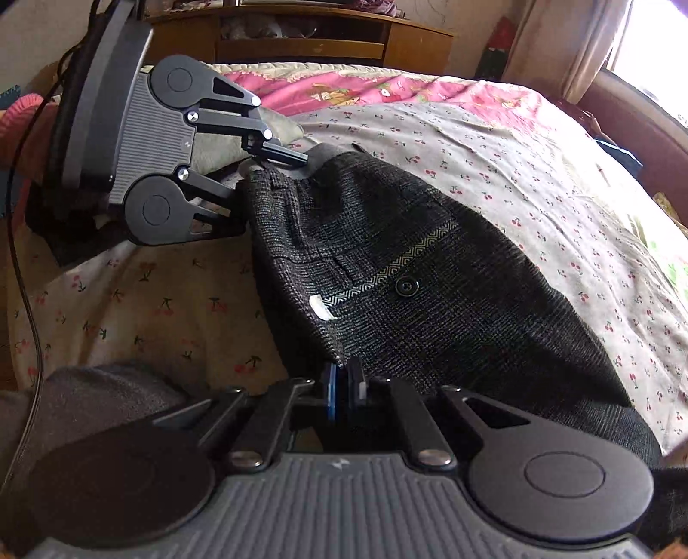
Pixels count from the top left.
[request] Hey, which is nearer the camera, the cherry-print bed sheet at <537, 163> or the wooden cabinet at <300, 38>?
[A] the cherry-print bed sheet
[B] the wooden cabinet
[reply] [A]
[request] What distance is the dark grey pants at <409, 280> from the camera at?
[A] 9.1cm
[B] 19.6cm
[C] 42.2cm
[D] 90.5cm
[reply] [B]
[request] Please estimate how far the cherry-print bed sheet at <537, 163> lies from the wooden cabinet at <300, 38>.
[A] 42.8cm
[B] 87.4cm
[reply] [B]
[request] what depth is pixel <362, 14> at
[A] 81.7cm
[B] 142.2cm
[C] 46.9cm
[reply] [A]
